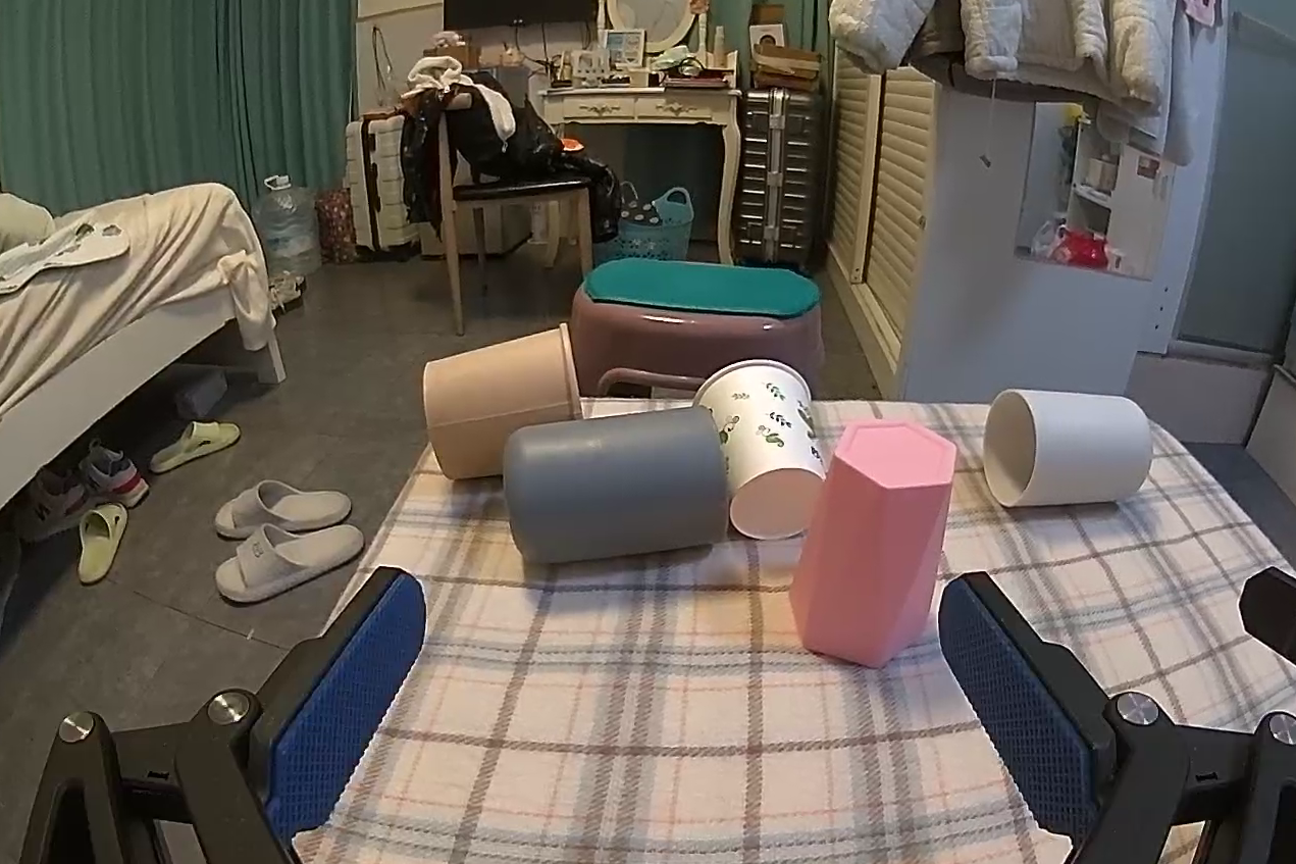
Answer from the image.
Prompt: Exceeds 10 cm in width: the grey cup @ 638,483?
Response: Nope.

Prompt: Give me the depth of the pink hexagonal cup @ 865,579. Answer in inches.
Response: About 9.3 in from the camera.

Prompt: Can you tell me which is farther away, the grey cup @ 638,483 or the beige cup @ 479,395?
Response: That would be the beige cup.

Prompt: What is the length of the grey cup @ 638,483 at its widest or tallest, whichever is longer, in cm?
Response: Roughly 10.2 cm.

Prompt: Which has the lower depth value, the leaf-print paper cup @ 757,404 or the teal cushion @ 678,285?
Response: The leaf-print paper cup, by the look of it.

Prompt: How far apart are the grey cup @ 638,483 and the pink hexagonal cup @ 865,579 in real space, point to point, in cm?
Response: My estimate is 11.1 cm.

